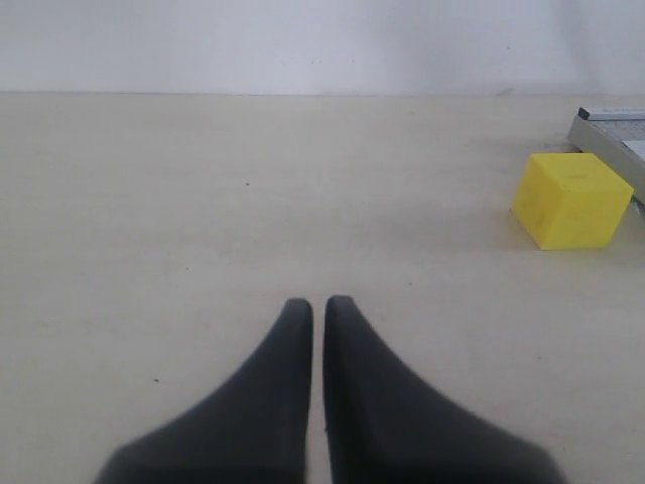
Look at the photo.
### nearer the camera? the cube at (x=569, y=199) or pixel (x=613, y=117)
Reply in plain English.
Of pixel (x=613, y=117) and the cube at (x=569, y=199), the one nearer the lens is the cube at (x=569, y=199).

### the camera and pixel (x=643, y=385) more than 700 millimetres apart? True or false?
false

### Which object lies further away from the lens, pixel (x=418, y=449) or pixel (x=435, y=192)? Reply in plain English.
Seen from the camera, of pixel (x=418, y=449) and pixel (x=435, y=192) the further one is pixel (x=435, y=192).

